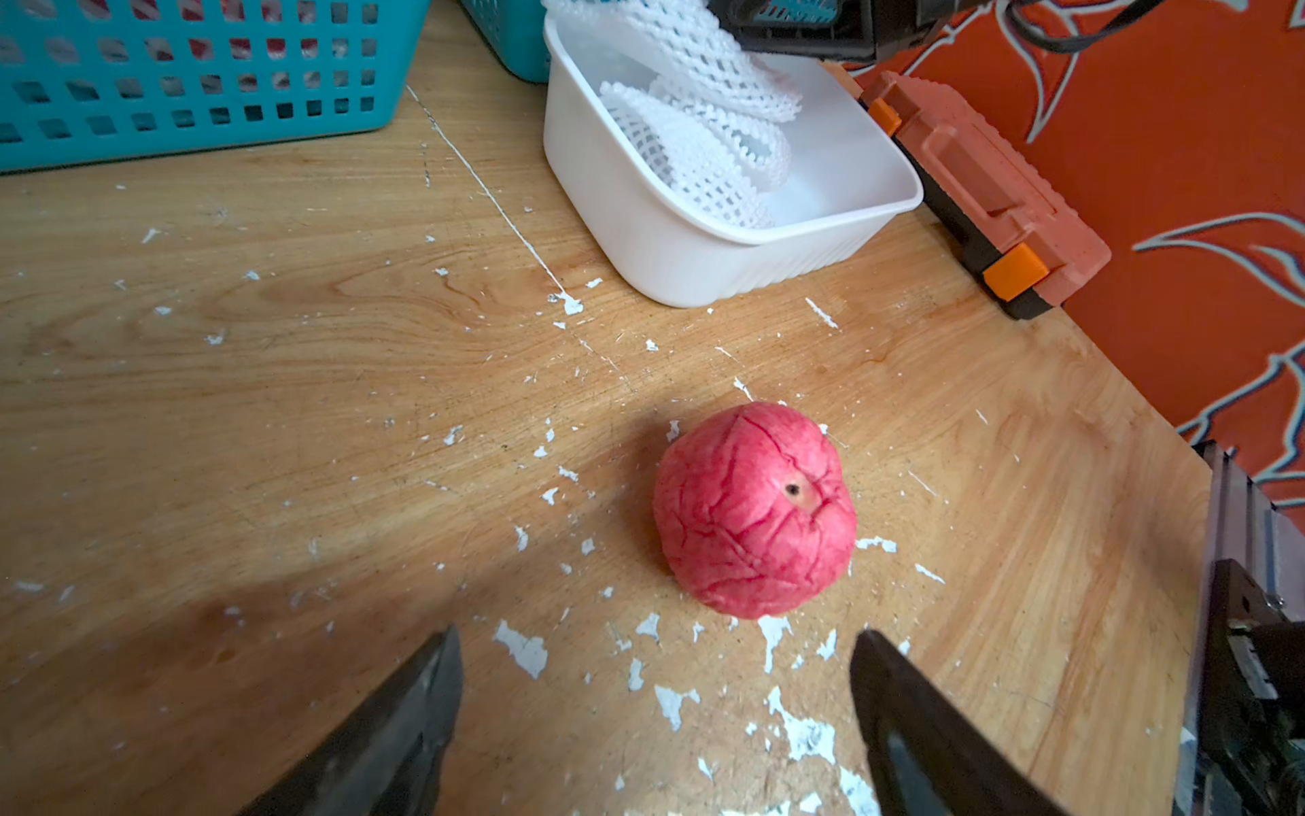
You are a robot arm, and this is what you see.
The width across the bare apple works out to 2.5 inches.
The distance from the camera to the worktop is 6.3 inches.
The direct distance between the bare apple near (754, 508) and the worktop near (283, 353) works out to 6.6 inches.
